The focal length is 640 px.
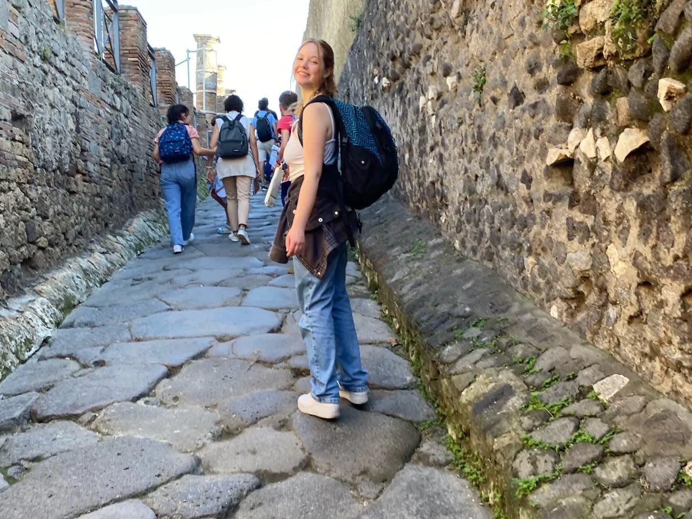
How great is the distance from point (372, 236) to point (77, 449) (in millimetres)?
3003

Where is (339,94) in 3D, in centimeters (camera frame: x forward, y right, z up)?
(887, -9, 227)

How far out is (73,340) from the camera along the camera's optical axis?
3.48 meters

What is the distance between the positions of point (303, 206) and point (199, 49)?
931 inches

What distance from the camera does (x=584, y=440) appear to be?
5.74 ft

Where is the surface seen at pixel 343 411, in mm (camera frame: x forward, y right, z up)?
(2549, -9, -600)

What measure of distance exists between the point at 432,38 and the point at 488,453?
9.56ft

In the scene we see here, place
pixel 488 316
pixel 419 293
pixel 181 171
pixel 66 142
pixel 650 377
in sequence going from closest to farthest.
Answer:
pixel 650 377 < pixel 488 316 < pixel 419 293 < pixel 66 142 < pixel 181 171

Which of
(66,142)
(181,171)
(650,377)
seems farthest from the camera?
(181,171)

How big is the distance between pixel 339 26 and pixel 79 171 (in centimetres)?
495

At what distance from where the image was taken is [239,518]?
73.8 inches

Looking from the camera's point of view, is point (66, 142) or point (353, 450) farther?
point (66, 142)

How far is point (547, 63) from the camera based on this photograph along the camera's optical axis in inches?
95.2

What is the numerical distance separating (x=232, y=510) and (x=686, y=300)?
1.39m

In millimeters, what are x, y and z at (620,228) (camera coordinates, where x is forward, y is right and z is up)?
(1953, 829, 92)

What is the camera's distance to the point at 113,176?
236 inches

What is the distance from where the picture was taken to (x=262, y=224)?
7.84 meters

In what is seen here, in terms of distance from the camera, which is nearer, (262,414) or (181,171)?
(262,414)

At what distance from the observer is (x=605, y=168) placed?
2.02 metres

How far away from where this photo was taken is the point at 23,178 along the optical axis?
3810mm

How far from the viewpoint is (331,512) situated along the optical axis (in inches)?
75.3

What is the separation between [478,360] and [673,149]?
3.47ft

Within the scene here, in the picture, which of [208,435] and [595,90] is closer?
[595,90]
